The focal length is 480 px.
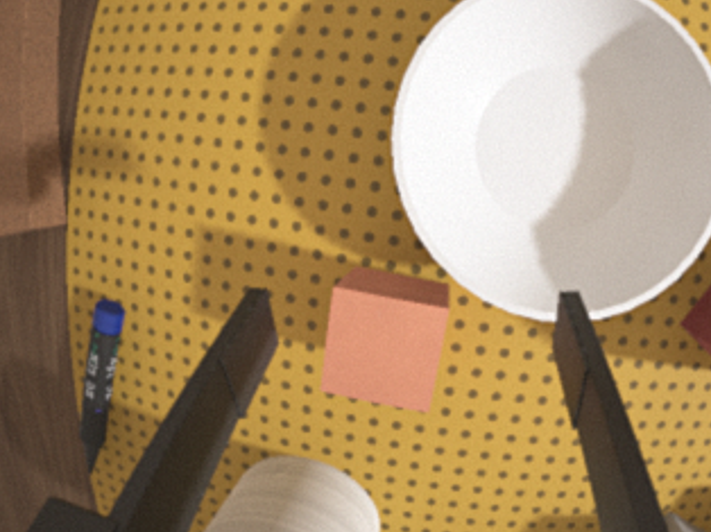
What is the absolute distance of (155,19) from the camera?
0.20m

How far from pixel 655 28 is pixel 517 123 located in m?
0.07

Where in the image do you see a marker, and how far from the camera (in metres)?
(100, 376), 0.227 metres

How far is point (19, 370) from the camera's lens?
265 mm

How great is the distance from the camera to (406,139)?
6.32 inches

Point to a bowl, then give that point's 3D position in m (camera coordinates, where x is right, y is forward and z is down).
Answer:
(562, 146), at (0.082, 0.175, -0.048)

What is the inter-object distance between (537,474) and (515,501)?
0.064ft

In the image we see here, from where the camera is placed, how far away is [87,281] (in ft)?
0.77

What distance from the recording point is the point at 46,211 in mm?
216

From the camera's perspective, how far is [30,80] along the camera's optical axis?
0.20 m

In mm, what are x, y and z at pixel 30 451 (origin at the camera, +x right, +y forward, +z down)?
(-238, 279, 136)

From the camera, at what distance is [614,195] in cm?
17.4

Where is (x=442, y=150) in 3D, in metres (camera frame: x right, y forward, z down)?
(0.032, 0.175, -0.043)

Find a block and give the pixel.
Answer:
[386, 338]

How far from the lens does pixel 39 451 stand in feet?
0.91
